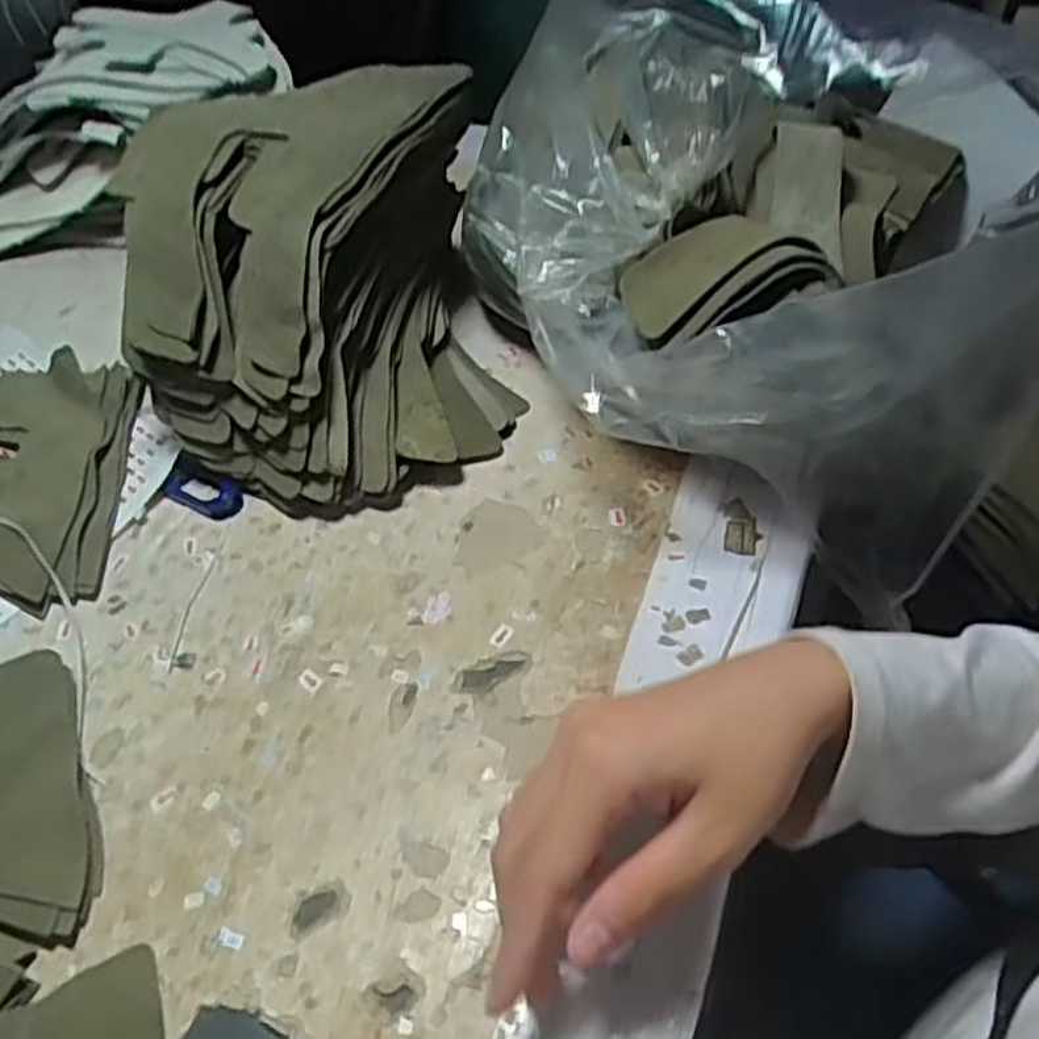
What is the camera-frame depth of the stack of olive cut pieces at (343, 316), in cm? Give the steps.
Edge pixels: (340, 73), (340, 513)
True span across the line of sight ≈ 21.9 cm
Apparent span = 513 - 73 = 440 px
Focal length ≈ 940 px
Distance = focal length * true span / apparent span = 940 * 21.9 / 440 = 46.8 cm
